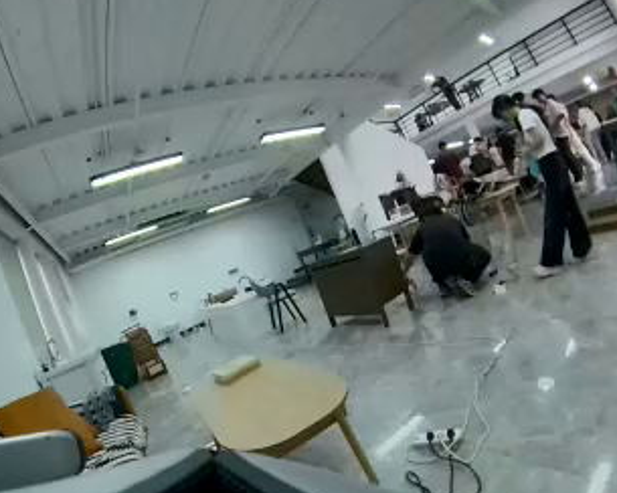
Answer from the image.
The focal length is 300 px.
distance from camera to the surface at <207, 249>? 495.8 cm.
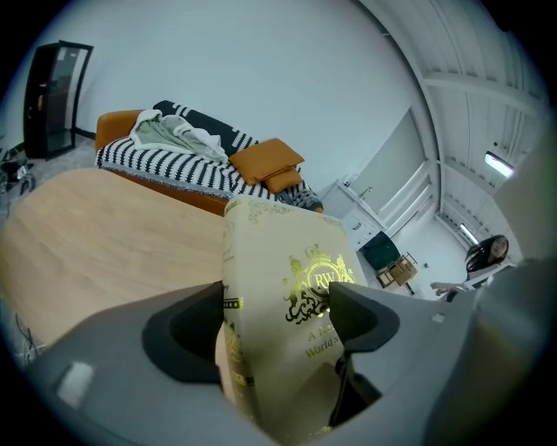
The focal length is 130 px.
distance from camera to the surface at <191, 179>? 64.1 cm.
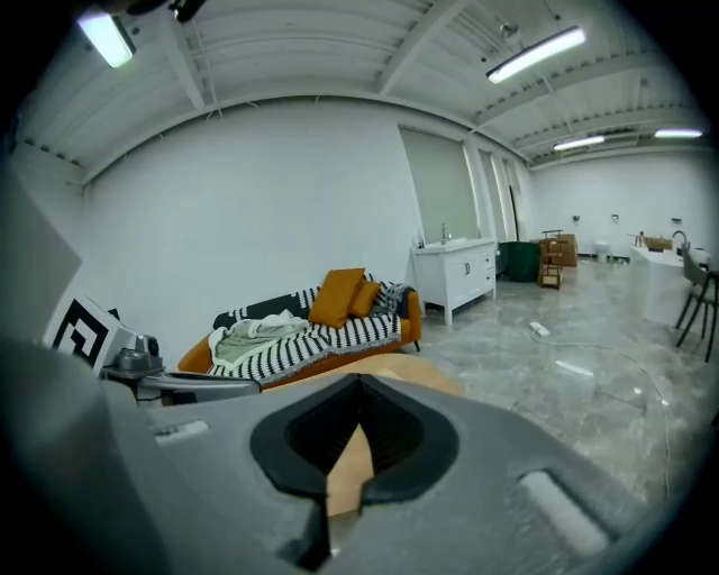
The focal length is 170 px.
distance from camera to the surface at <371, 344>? 105.0 cm.
